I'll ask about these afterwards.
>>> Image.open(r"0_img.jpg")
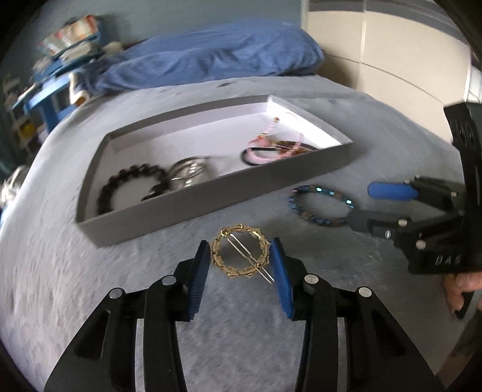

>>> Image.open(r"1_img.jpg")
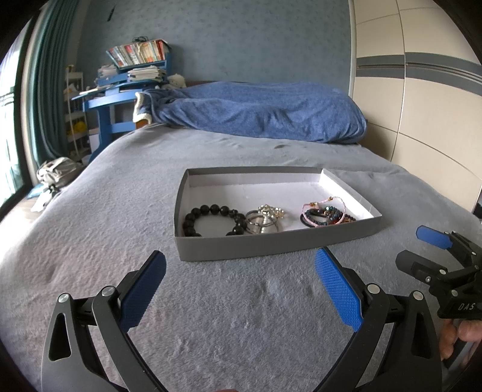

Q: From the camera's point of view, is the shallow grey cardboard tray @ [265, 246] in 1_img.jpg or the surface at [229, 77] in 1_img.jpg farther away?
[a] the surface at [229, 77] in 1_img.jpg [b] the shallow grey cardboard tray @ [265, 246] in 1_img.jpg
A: [a]
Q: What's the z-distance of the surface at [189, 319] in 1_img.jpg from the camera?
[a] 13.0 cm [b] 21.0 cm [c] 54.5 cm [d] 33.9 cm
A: [a]
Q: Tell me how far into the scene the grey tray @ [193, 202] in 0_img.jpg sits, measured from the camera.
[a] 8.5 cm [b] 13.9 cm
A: [b]
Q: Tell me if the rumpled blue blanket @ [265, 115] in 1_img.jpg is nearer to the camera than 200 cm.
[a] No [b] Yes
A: [b]
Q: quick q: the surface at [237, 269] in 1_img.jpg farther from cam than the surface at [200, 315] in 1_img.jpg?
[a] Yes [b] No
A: [a]
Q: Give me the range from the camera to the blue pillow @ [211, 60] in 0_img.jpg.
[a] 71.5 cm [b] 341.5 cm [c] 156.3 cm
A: [a]
